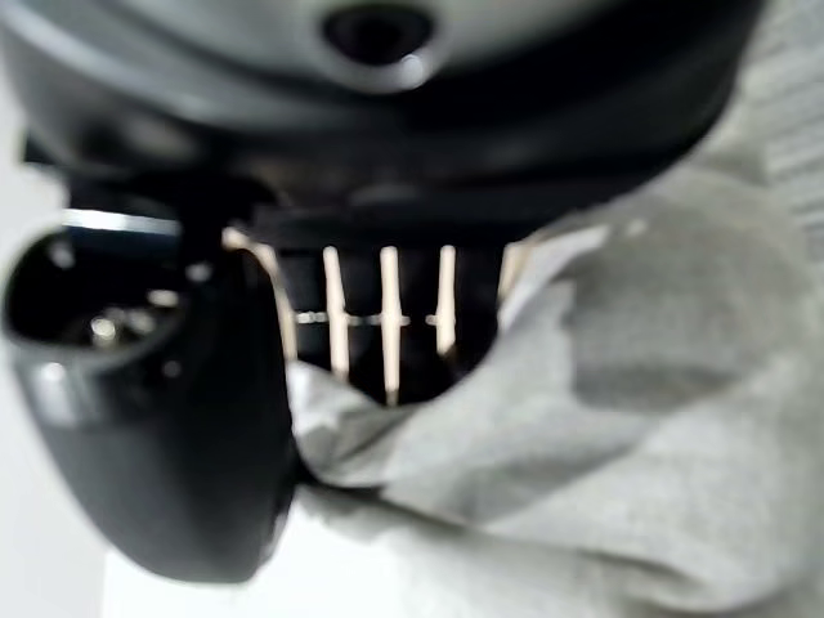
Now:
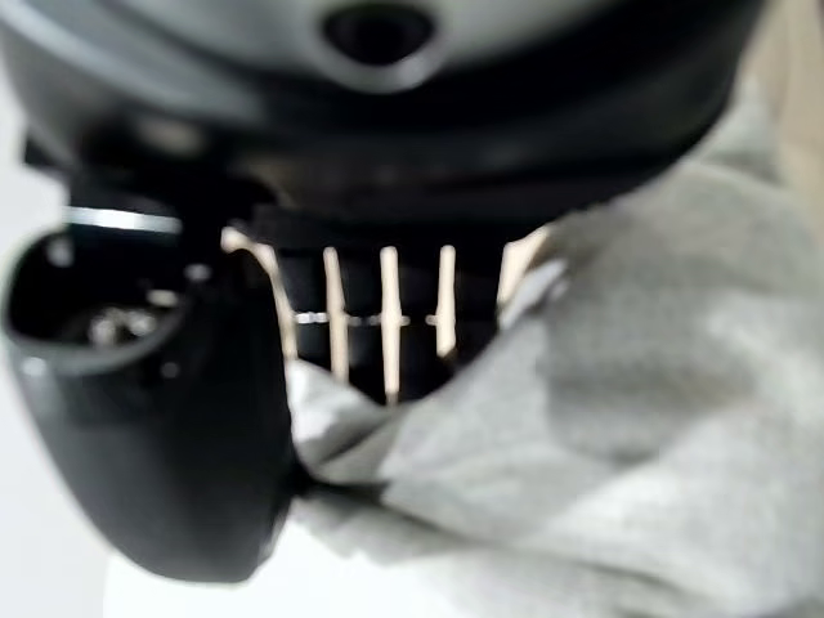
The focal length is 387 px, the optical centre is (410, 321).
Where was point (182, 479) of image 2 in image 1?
on the gripper
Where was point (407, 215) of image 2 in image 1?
on the gripper
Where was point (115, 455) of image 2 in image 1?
on the gripper
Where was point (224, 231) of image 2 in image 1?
on the gripper
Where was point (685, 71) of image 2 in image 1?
on the gripper
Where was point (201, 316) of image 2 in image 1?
on the gripper
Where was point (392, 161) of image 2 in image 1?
on the gripper
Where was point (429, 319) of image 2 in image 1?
moved
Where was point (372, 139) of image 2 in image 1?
on the gripper
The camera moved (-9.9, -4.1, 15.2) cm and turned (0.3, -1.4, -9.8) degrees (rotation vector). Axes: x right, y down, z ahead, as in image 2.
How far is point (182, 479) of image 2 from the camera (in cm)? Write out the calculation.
In image 1: it moves with the camera, so can't triangulate
Estimated depth ≈ 6.8 cm
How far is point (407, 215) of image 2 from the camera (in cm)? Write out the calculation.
In image 1: it moves with the camera, so can't triangulate
Estimated depth ≈ 6.8 cm
